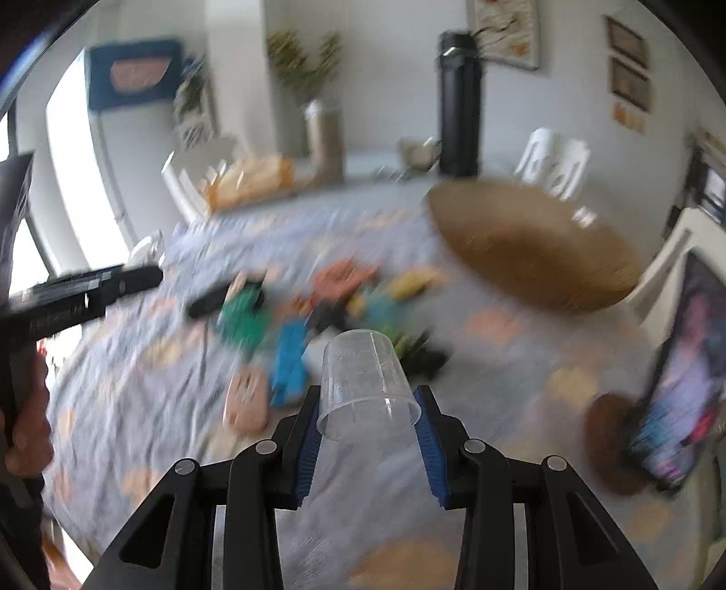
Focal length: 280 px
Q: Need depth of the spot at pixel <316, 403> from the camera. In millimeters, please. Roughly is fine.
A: 104 mm
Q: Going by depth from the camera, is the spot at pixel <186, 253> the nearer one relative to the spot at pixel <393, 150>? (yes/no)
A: Yes
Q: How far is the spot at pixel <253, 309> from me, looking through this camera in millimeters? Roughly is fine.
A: 242 mm
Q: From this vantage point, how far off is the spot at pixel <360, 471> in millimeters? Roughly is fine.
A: 155 mm
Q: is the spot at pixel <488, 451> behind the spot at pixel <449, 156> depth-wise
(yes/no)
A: No
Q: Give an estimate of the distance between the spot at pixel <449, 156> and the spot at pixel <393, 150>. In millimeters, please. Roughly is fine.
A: 401 mm
